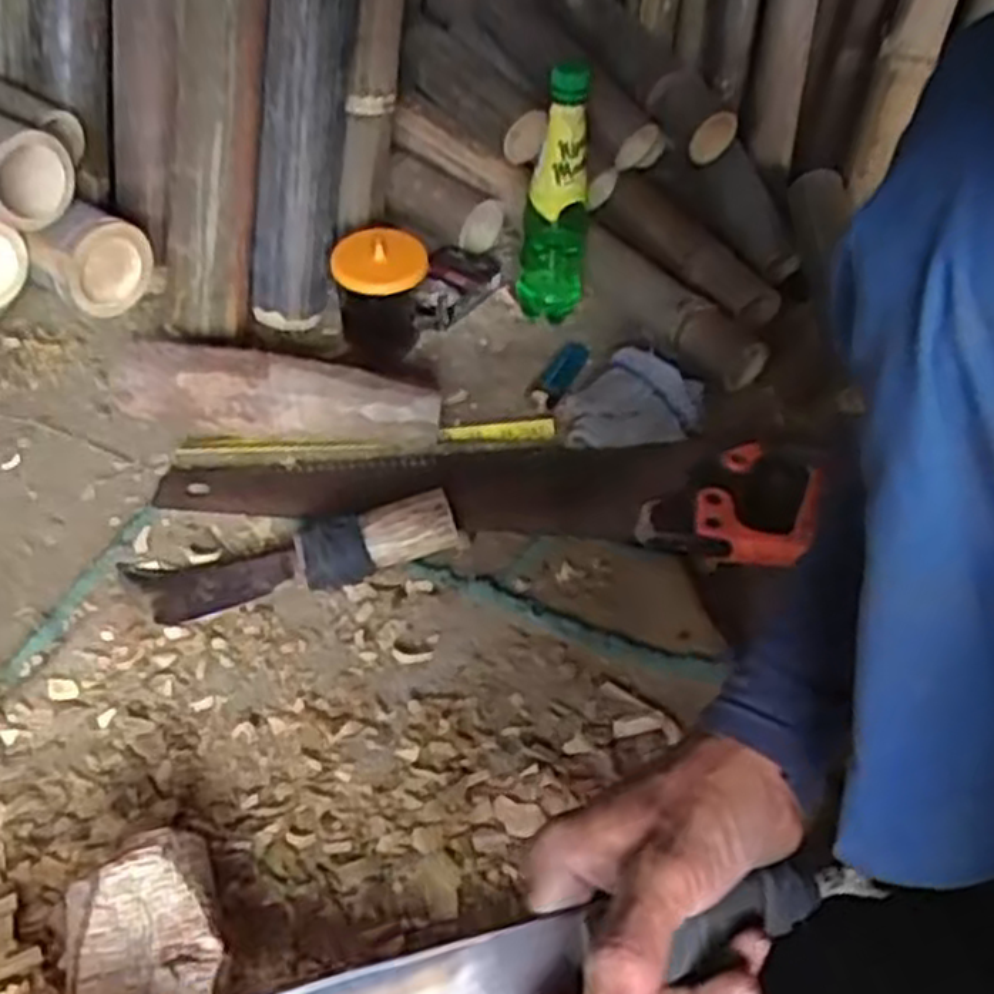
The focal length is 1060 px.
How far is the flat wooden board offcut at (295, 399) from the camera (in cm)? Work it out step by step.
Opposite edges: (109, 383), (439, 414)
True size across the line of sight ~ 25.6 cm
Size in the image = sqrt((439 - 109)**2 + (414 - 383)**2) = 331 px
Depth = focal length * true size / size in the image = 1060 * 25.6 / 331 = 82.0 cm
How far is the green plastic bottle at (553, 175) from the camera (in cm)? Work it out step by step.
Opposite edges: (568, 60), (546, 320)
True size across the line of sight ~ 22.1 cm
Size in the image = sqrt((568 - 546)**2 + (320 - 60)**2) = 261 px
Depth = focal length * true size / size in the image = 1060 * 22.1 / 261 = 89.8 cm
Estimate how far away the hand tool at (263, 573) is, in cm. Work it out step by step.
Opposite edges: (148, 599), (455, 521)
True size across the line of sight ~ 22.1 cm
Size in the image = sqrt((455 - 148)**2 + (599 - 521)**2) = 317 px
Depth = focal length * true size / size in the image = 1060 * 22.1 / 317 = 73.9 cm
